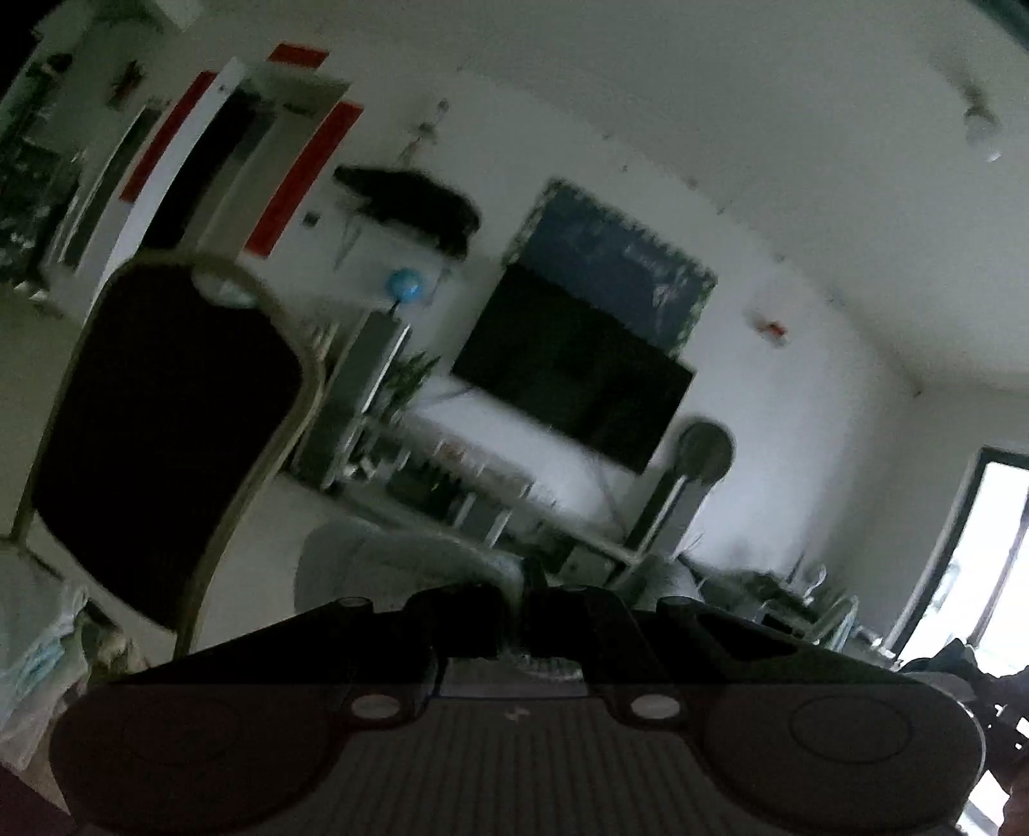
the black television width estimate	0.7 m.
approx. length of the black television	1.2 m.
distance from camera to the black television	2.5 m.
